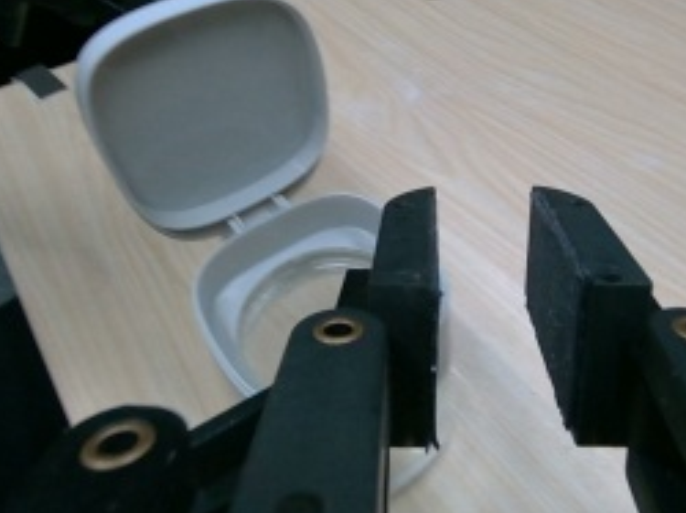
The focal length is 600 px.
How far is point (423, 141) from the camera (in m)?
0.398
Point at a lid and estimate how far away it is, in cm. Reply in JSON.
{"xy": [201, 75], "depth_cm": 18.3}
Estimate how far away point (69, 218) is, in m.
0.355
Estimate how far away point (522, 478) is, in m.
0.246
